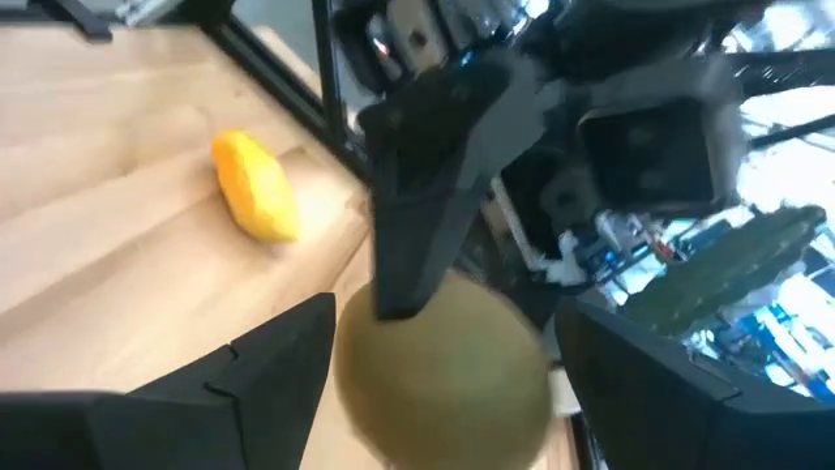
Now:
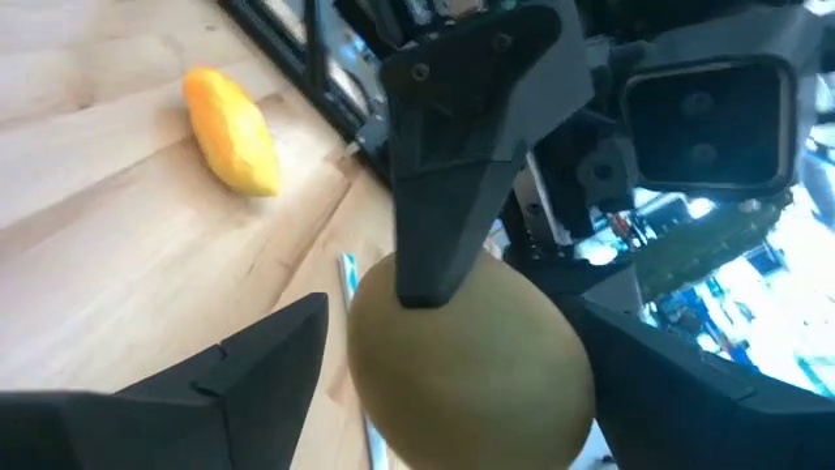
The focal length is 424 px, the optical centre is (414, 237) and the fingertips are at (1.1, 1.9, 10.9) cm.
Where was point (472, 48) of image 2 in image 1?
[439, 98]
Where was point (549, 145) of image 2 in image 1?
[517, 177]
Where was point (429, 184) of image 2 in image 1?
[403, 212]
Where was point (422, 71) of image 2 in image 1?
[393, 119]
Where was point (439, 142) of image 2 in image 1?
[413, 177]
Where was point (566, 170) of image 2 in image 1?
[534, 199]
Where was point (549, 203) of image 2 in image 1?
[523, 228]
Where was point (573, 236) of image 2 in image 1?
[546, 259]
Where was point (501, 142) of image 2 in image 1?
[461, 177]
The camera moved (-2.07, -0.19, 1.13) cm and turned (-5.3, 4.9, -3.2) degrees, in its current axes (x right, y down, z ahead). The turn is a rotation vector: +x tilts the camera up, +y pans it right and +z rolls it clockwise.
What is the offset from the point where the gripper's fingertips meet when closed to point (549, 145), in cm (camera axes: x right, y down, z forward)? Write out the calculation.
Same point in image 1: (517, 177)
Lens distortion: small
Corrected for the turn = (517, 177) rotated by (5.3, -4.9, 3.2) degrees = (485, 143)
Shift in x = 485 − 549 = -64 px
Pixels from centre = 485 − 414 = 71 px
Depth = (focal length × move right − pixels from centre × move ahead) / shift = (424 × (-2.07) − 71 × 1.13) / (-64) = (-877.68 − 80.23) / (-64) = -957.91 / (-64) = 15.0 cm
Right of the camera = (x − centre x) × depth / focal length = (549 − 414) × 15.0 / 424 = 4.8 cm
Down from the camera = (y − centre y) × depth / focal length = (145 − 237) × 15.0 / 424 = -3.3 cm
From the fingertips = (right, down, depth) − fingertips = (4.8, -3.3, 15.0) − (1.1, 1.9, 10.9) = (3.7, -5.2, 4.1) cm
If I closed now, would that point be between the fingertips? no
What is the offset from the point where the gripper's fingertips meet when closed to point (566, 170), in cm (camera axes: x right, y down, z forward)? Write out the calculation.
Same point in image 1: (534, 199)
Lens distortion: small
Corrected for the turn = (534, 199) rotated by (5.3, -4.9, 3.2) degrees = (500, 166)
Shift in x = 500 − 566 = -66 px
Pixels from centre = 500 − 414 = 86 px
Depth = (focal length × move right − pixels from centre × move ahead) / shift = (424 × (-2.07) − 86 × 1.13) / (-66) = (-877.68 − 97.18) / (-66) = -974.86 / (-66) = 14.8 cm
Right of the camera = (x − centre x) × depth / focal length = (566 − 414) × 14.8 / 424 = 5.3 cm
Down from the camera = (y − centre y) × depth / focal length = (170 − 237) × 14.8 / 424 = -2.3 cm
From the fingertips = (right, down, depth) − fingertips = (5.3, -2.3, 14.8) − (1.1, 1.9, 10.9) = (4.2, -4.2, 3.9) cm
If I closed now, would that point be between the fingertips? no
